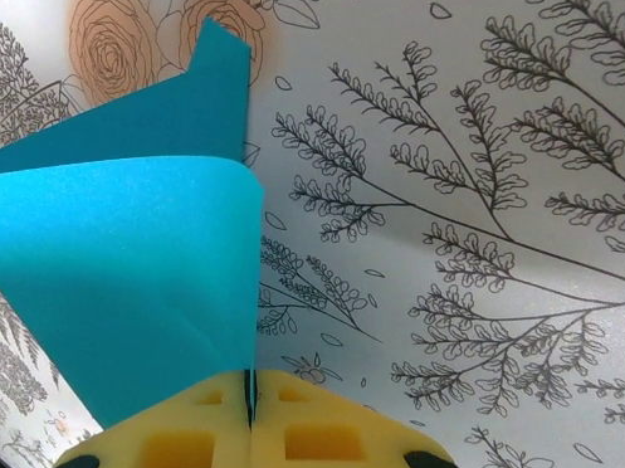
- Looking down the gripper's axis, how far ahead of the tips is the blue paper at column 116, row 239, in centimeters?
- 2.1cm from the fingertips.
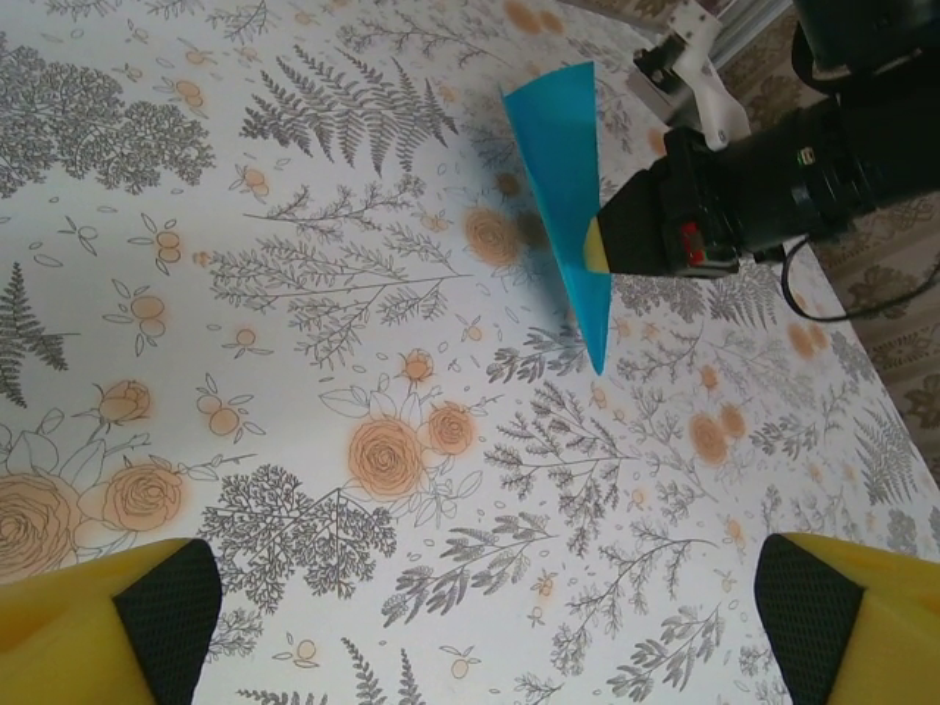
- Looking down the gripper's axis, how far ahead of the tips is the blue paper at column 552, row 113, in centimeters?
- 32.6cm from the fingertips.
